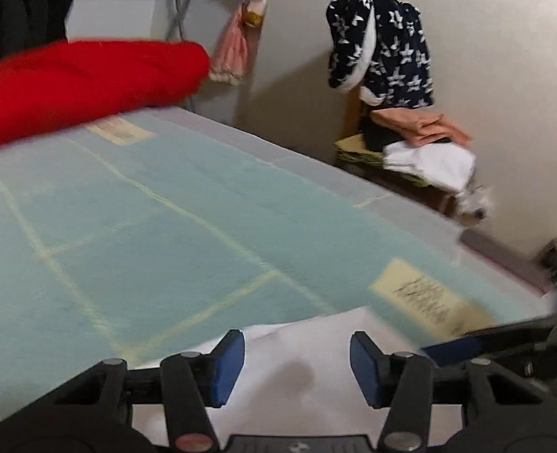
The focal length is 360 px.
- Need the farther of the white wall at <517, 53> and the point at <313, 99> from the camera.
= point at <313, 99>
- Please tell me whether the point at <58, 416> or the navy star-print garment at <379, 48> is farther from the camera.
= navy star-print garment at <379, 48>
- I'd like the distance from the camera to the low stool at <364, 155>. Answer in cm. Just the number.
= 106.9
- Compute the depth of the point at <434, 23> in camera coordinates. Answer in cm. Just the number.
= 120.3
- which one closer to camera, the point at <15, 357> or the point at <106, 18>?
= point at <15, 357>
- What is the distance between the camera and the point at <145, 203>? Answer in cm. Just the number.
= 39.9
